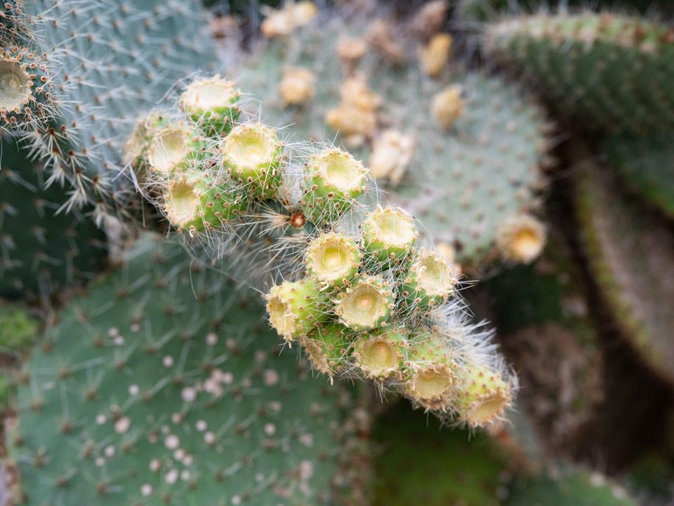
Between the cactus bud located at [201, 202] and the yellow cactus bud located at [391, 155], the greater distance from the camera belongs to the yellow cactus bud.
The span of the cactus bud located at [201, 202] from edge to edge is twenty-five millimetres.
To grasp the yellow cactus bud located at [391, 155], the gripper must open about twenty-three millimetres.
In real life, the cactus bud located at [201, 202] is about thirty-six millimetres long.
